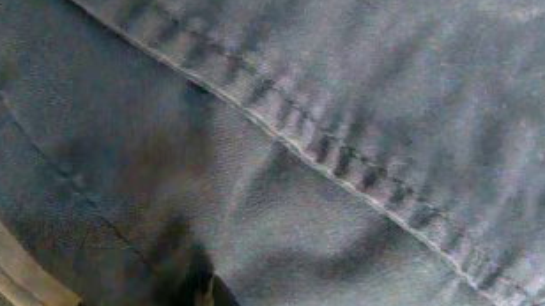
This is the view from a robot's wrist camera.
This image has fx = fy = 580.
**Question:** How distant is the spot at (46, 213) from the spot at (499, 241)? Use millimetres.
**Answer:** 94 millimeters

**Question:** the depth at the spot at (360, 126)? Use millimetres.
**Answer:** 120 millimeters

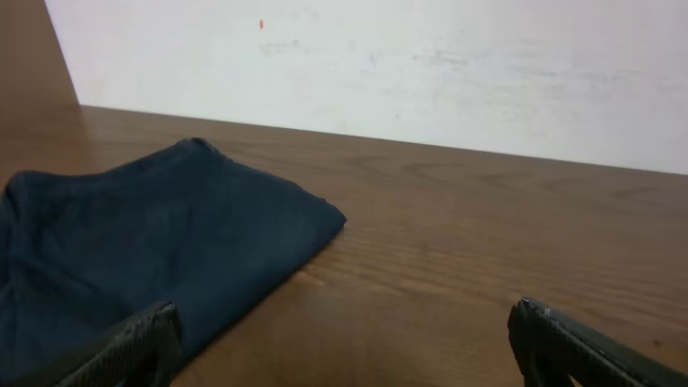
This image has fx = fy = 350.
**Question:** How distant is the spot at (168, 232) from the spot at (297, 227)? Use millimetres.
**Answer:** 111 millimeters

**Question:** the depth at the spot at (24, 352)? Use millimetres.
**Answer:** 211 millimeters

